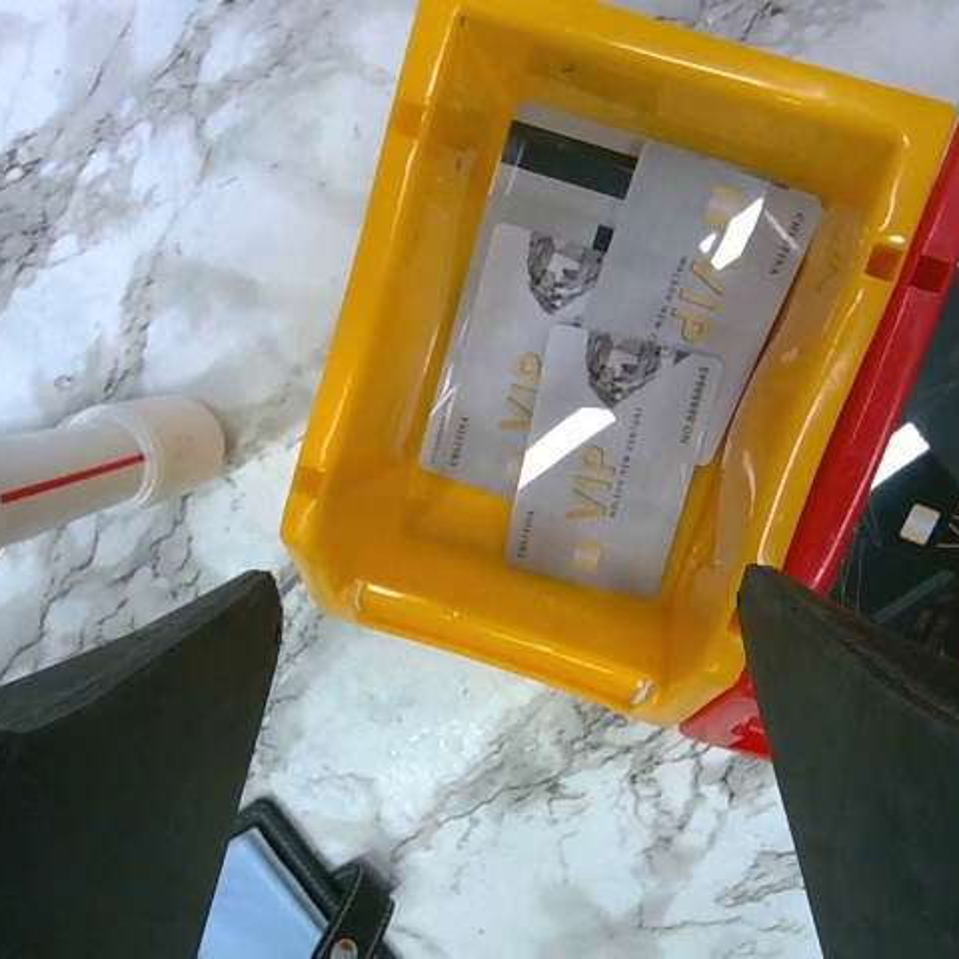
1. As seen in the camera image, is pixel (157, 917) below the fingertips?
yes
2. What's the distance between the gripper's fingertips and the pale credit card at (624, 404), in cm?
11.3 cm
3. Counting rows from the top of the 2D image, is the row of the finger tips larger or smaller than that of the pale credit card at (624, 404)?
larger
